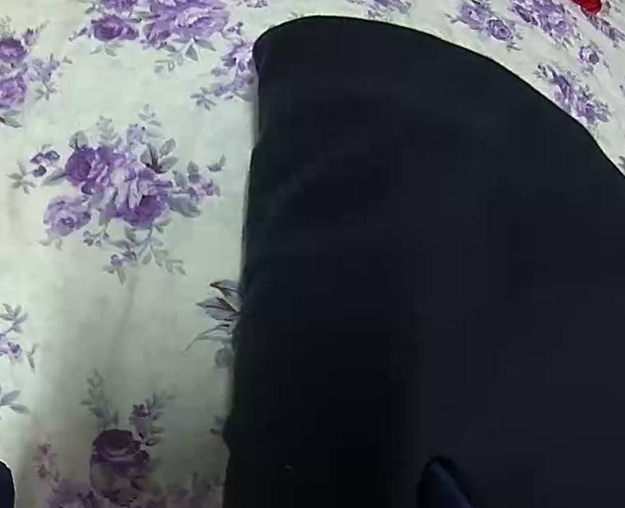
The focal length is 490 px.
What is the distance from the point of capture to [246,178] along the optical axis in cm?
16.1

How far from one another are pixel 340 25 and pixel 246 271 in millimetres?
112

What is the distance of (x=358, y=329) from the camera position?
13.1 centimetres

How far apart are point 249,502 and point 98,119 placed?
0.13 meters

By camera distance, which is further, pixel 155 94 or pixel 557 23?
pixel 557 23

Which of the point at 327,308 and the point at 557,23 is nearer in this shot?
the point at 327,308

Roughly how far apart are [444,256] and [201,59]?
11.5 centimetres

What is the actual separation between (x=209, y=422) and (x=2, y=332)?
0.214ft

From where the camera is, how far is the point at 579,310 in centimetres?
15.8

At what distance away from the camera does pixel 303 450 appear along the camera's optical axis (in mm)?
113

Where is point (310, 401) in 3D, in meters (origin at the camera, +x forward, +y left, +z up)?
(0.119, 0.000, -0.036)

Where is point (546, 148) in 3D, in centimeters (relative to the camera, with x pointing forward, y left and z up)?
(18.7, -9.8, 4.6)

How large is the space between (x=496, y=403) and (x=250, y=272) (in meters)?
0.08

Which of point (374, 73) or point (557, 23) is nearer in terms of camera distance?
point (374, 73)

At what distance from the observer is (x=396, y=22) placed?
226 mm

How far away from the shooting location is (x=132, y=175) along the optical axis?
0.15 metres

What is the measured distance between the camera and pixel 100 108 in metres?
0.16

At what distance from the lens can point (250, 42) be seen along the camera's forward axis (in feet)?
0.62

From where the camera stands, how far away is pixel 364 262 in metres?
0.14

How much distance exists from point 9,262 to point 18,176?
0.03 metres

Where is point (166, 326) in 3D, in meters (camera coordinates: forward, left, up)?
(0.134, 0.041, -0.020)
